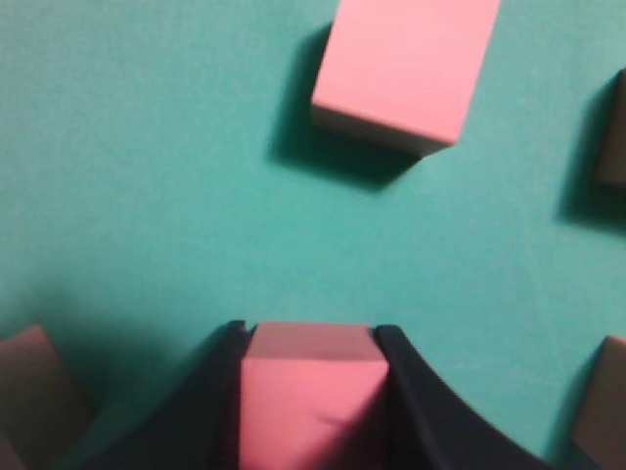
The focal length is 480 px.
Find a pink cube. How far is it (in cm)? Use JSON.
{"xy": [403, 61], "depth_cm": 9.6}
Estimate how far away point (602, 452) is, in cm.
11.6
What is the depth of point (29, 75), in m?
0.122
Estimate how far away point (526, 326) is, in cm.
12.7
